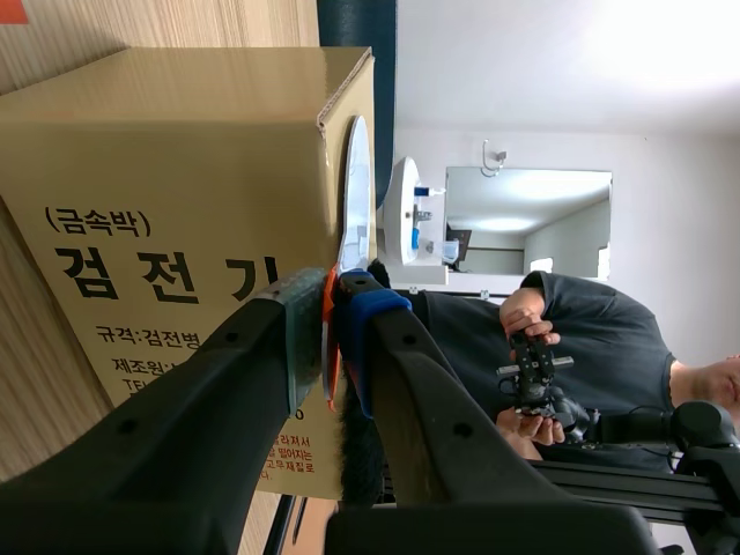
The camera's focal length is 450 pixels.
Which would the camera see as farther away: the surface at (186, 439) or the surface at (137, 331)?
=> the surface at (137, 331)
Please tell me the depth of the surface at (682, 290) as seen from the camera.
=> approximately 235.0 cm
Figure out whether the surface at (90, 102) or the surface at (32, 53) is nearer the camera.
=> the surface at (90, 102)
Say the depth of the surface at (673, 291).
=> approximately 235.8 cm
